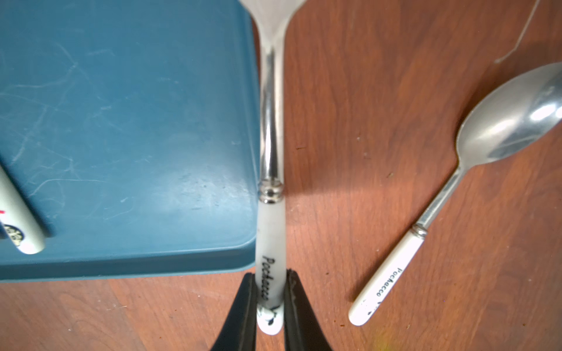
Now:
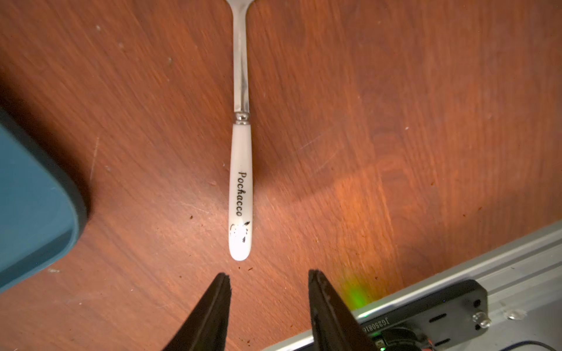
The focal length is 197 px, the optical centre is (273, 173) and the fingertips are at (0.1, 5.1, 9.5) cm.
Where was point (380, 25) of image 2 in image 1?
[555, 209]
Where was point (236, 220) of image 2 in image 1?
[371, 297]
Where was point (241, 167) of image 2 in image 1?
[401, 264]
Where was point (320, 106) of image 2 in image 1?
[475, 241]
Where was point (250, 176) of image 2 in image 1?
[401, 272]
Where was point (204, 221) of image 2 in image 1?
[334, 280]
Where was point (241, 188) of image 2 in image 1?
[391, 278]
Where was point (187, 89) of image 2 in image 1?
[389, 195]
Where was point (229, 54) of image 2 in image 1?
[434, 187]
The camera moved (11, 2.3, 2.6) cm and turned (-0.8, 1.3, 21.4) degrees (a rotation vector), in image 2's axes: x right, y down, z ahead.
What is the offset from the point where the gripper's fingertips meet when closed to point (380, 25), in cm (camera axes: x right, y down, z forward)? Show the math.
Match in image 1: (555, 209)
Lens distortion: small
With the camera's turn undone = (555, 209) rotated by (0.8, -1.3, -21.4) degrees = (536, 104)
Parallax in x = 536 - 380 = 156 px
Pixels from centre = 536 - 273 = 263 px
Depth = (focal length × move right - pixels from centre × move ahead) / parallax = (197 × 11 - 263 × 2.6) / 156 = (2167 - 683.8) / 156 = 1483.2 / 156 = 9.5 cm
Right of the camera ≈ 5.2 cm
Down from the camera ≈ -6.7 cm
From the fingertips = (right, down, depth) - fingertips = (5.2, -6.7, 9.5) - (0.1, 5.1, 9.5) = (5.1, -11.8, 0.0) cm
Between the fingers? no
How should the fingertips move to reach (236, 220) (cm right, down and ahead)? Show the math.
Match in image 1: (371, 297)
Lens distortion: small
With the camera's turn undone = (371, 297) rotated by (0.8, -1.3, -21.4) degrees = (402, 249)
Parallax in x = 402 - 236 = 166 px
Pixels from centre = 402 - 273 = 129 px
Depth = (focal length × move right - pixels from centre × move ahead) / parallax = (197 × 11 - 129 × 2.6) / 166 = (2167 - 335.4) / 166 = 1831.6 / 166 = 11.0 cm
Right of the camera = (x - centre x) × depth / focal length = (236 - 273) × 11.0 / 197 = -2.1 cm
Down from the camera = (y - centre y) × depth / focal length = (220 - 173) × 11.0 / 197 = 2.6 cm
From the fingertips = (right, down, depth) - fingertips = (-2.1, 2.6, 11.0) - (0.1, 5.1, 9.5) = (-2.2, -2.5, 1.5) cm
Between the fingers? no
